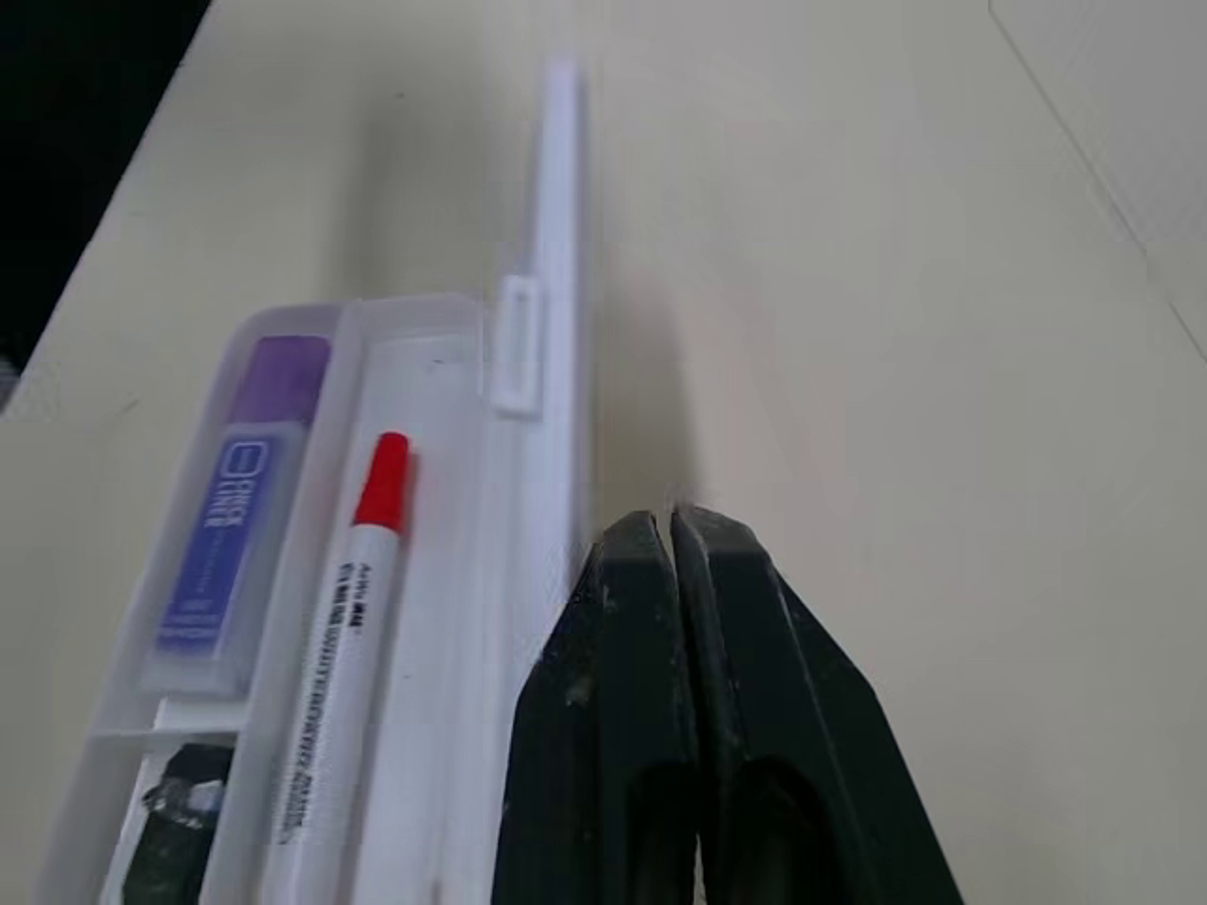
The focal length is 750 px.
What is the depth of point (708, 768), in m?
0.061
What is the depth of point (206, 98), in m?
0.322
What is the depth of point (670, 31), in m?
0.325
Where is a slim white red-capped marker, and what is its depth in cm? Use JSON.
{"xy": [312, 821], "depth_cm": 16.3}
